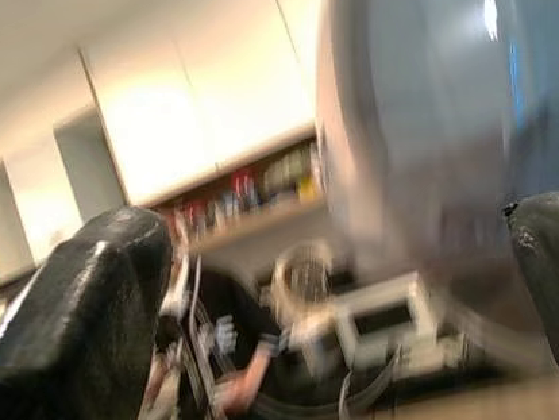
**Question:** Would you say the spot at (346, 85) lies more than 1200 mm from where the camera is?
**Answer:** No

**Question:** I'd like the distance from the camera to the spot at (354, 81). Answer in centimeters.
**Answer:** 51.0

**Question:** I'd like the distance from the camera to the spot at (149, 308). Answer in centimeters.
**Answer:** 8.4

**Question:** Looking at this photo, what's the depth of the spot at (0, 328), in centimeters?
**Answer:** 6.7

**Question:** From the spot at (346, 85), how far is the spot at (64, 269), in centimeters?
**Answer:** 47.2

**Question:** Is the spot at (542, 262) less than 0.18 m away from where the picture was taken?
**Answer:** Yes

